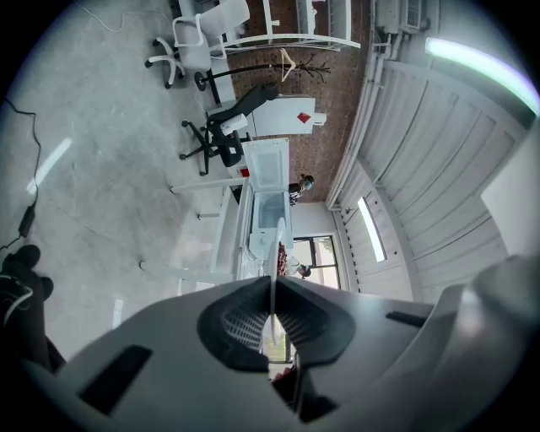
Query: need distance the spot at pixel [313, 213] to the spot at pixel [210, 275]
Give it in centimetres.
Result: About 332.2 cm.
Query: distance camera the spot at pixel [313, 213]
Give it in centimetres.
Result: It's about 347.0 cm away.
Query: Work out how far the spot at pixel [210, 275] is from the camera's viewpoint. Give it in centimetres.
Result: It's 50.3 cm away.
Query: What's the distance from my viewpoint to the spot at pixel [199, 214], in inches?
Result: Roughly 48.8 in from the viewpoint.
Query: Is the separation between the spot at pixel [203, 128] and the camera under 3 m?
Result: yes
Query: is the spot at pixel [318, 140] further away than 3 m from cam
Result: no
